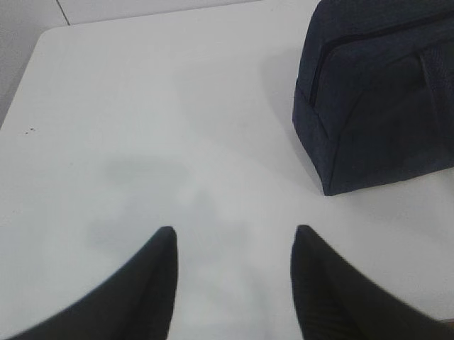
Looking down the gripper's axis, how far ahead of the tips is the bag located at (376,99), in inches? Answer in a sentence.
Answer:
The fingertips would draw level with the bag located at (376,99) after a forward move of 5.1in.
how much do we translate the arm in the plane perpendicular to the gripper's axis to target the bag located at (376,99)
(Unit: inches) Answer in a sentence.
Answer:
For a straight-on approach to the bag located at (376,99), shift the end effector 3.7in right and 1.0in up.
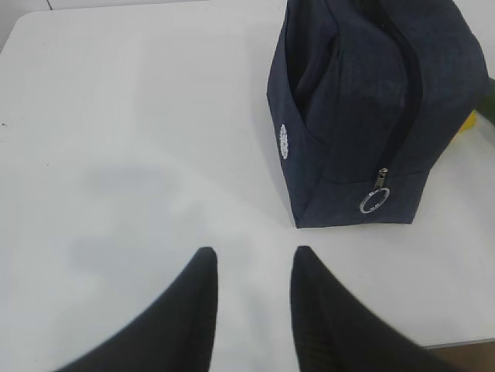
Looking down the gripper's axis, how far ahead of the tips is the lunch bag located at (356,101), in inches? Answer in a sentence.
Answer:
The fingertips would draw level with the lunch bag located at (356,101) after a forward move of 6.6in.
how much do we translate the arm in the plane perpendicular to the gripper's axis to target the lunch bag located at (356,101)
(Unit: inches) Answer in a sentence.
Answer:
For a straight-on approach to the lunch bag located at (356,101), shift the end effector 2.9in right and 0.9in up.
